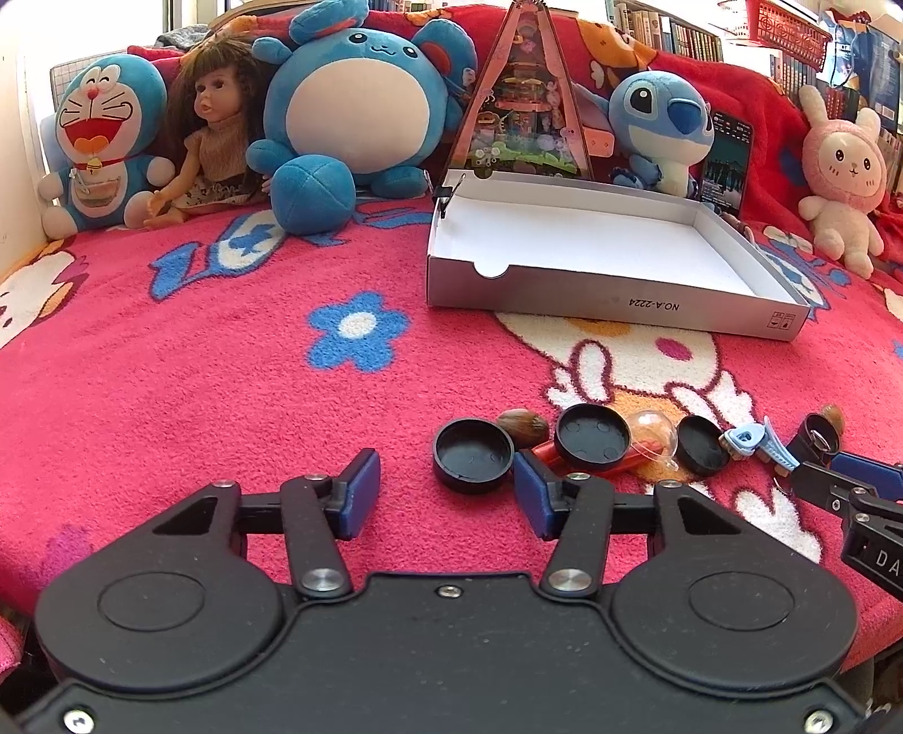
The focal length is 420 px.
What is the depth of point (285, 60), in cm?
34.6
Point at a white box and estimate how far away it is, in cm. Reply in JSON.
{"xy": [518, 243], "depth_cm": 34.9}
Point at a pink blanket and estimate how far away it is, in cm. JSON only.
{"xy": [174, 360], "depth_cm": 21.9}
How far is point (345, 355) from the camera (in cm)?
23.2
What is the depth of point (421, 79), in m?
0.377
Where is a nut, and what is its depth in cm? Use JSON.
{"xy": [528, 429], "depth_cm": 17.9}
